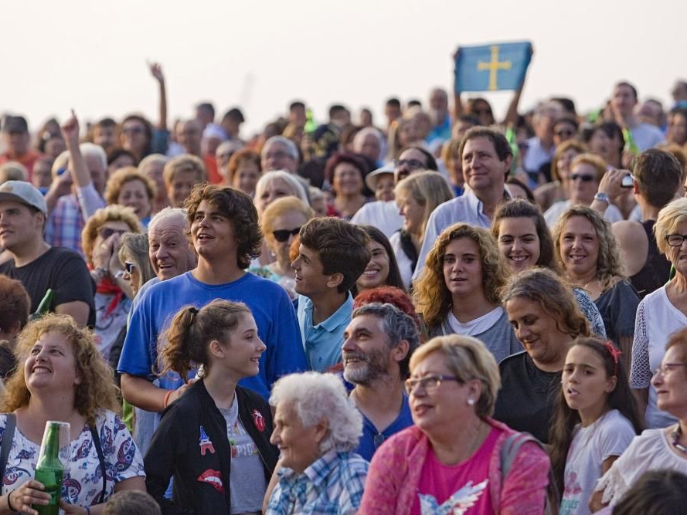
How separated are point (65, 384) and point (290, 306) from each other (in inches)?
56.0

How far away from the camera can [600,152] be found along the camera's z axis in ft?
77.5

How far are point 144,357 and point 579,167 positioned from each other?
7.36m

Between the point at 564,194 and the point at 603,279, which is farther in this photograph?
the point at 564,194

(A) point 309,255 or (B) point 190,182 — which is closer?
(A) point 309,255

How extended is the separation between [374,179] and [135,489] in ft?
34.2

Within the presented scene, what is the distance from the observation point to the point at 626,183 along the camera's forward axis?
1692 centimetres

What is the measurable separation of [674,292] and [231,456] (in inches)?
116

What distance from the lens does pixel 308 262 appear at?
527 inches

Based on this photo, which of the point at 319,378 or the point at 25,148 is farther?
the point at 25,148

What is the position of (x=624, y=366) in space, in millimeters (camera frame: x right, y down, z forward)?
(1274, 493, 11405)

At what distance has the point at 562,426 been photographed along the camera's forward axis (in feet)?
36.5

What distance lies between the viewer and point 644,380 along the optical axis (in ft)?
42.9

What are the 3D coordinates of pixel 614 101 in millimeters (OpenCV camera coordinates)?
(2861, -1646, 26559)

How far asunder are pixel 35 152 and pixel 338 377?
67.0 feet

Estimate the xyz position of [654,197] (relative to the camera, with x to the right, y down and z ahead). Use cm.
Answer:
(199, -39, 1612)

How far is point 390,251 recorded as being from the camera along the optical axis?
15304 millimetres

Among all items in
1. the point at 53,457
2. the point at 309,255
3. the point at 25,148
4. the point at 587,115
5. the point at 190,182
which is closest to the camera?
the point at 53,457

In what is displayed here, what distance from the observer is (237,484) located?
456 inches

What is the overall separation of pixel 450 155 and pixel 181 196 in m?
2.59

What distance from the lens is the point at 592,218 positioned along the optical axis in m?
14.5

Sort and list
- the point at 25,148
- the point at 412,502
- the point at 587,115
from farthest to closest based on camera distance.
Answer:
the point at 587,115 > the point at 25,148 > the point at 412,502

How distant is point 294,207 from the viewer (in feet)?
54.1
